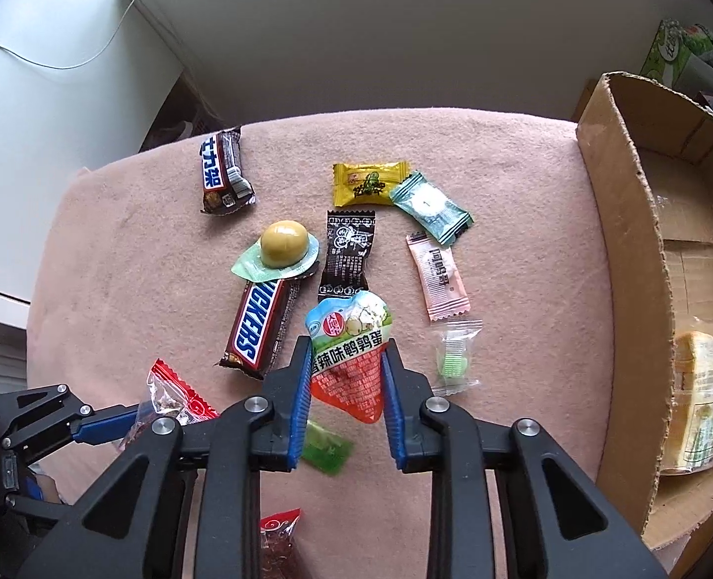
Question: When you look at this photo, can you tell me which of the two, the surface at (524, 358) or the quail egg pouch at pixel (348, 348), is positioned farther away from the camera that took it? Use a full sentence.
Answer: Depth comparison of the surface at (524, 358) and the quail egg pouch at pixel (348, 348): the farther is the surface at (524, 358).

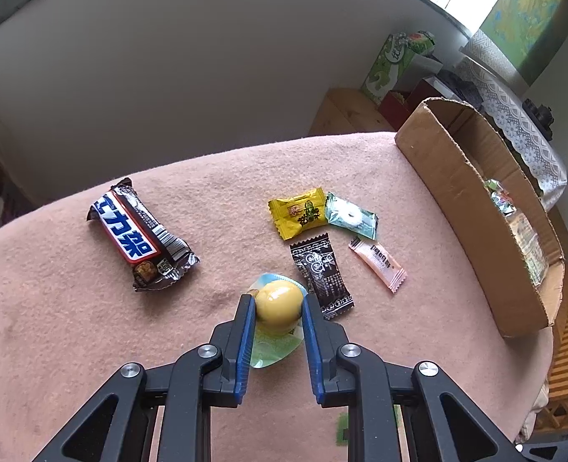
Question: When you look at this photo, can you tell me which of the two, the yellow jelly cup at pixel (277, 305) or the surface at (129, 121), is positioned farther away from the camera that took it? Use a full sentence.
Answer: Depth comparison of the yellow jelly cup at pixel (277, 305) and the surface at (129, 121): the farther is the surface at (129, 121).

